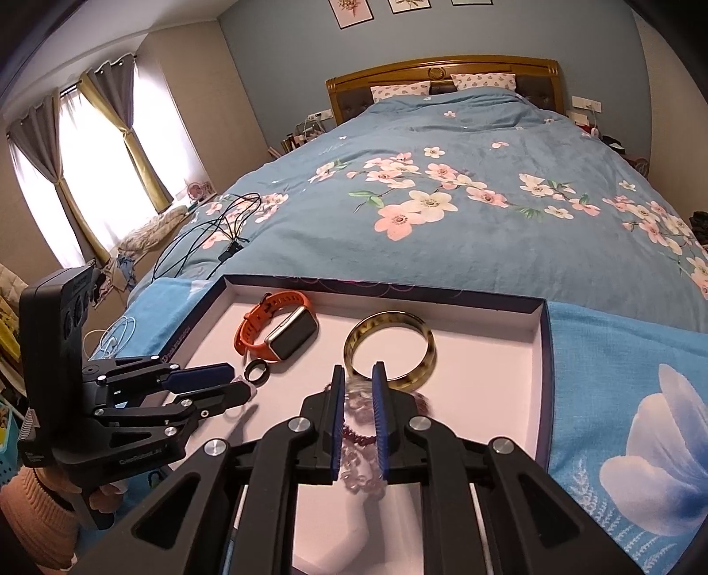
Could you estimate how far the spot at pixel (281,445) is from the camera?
0.064 m
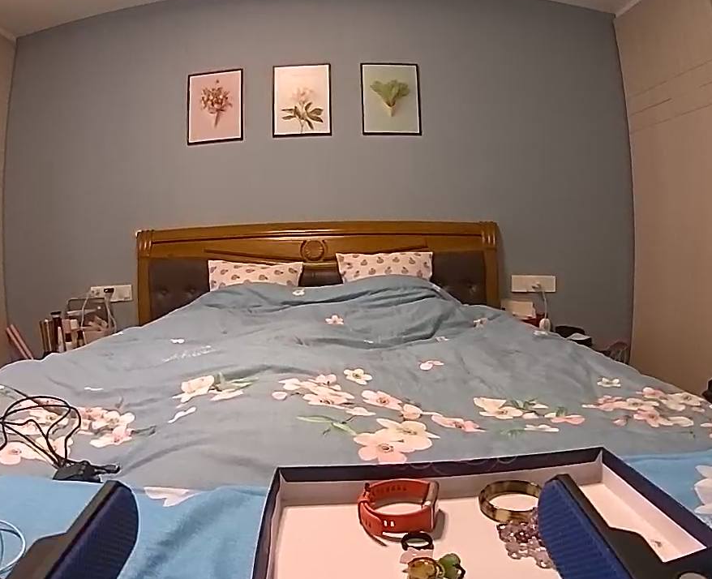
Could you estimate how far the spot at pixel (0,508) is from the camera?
0.319 m
